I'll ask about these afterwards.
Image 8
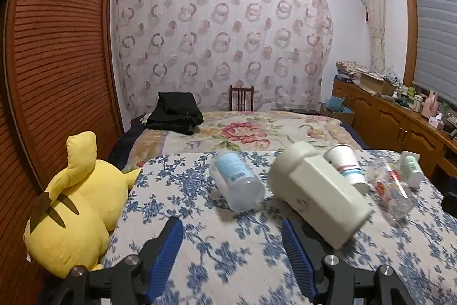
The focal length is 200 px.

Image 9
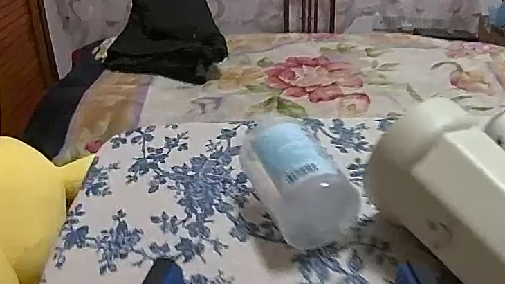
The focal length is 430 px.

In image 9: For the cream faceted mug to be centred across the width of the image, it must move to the left.
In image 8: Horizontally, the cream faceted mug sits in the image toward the right.
